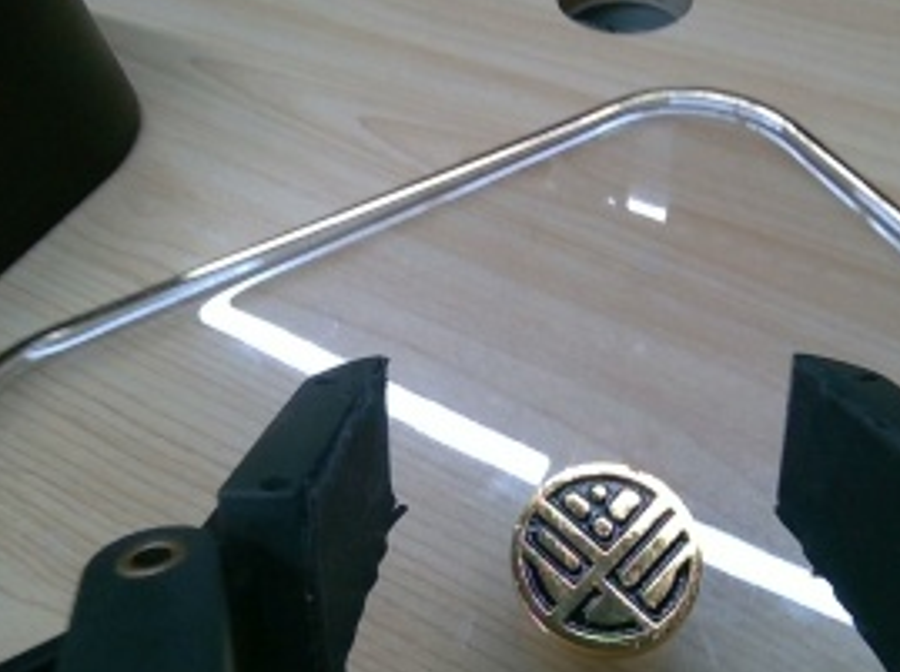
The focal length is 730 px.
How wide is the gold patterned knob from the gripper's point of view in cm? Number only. 3.3
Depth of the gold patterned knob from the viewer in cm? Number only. 12.6
